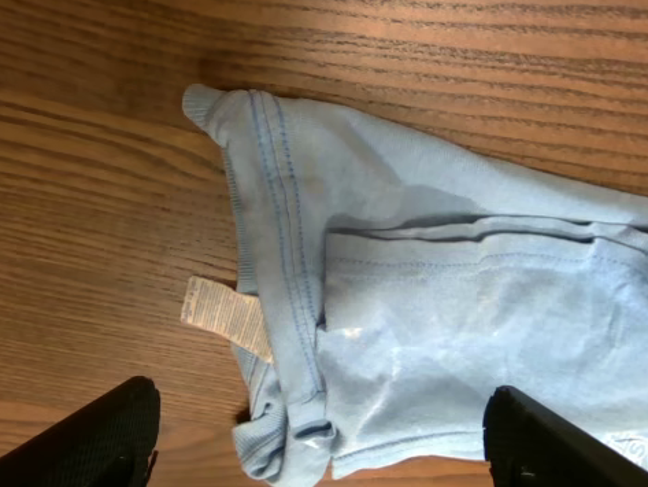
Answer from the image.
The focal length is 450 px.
From the lens, the spot at (x=143, y=357) is about 21.7 cm away.
In camera coordinates, the spot at (x=319, y=305) has a depth of 20.5 cm.
From where the picture was taken, the spot at (x=360, y=113) is about 16.6 cm away.
Seen from the camera, the spot at (x=576, y=321) lies at a depth of 20.8 cm.
The segment joining the spot at (x=576, y=321) and the spot at (x=319, y=305) has a length of 12.1 cm.
